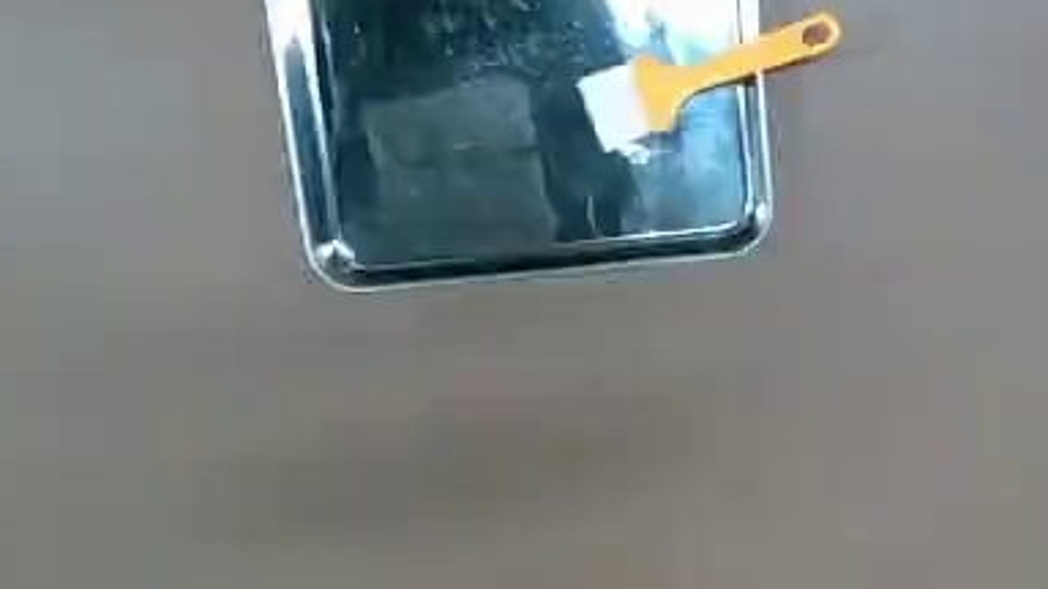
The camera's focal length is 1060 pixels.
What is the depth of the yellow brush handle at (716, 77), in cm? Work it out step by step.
Real span ≈ 10.7 cm
Edge pixels: (643, 96), (834, 49)
Span in the image = √((834 − 643)² + (96 − 49)²) = 197 px
Distance = focal length × real span ÷ span in the image = 1060 × 10.7 ÷ 197 = 57.6 cm
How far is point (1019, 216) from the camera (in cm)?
60.6
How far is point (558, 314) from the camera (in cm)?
62.3
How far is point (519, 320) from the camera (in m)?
0.624
